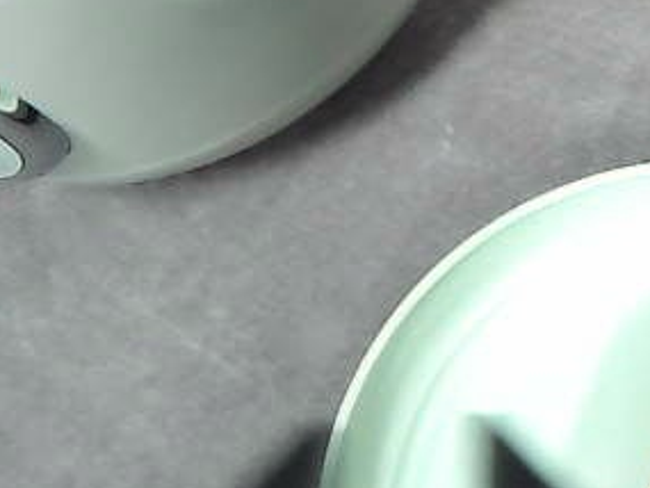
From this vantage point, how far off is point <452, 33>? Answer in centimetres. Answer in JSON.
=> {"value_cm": 33.8}
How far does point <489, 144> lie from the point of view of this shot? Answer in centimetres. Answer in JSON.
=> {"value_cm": 32.2}
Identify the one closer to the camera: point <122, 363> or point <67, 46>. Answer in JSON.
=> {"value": "point <67, 46>"}
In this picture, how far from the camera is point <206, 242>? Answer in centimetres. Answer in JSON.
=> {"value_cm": 34.7}
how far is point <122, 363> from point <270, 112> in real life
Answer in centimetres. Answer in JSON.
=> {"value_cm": 10.0}
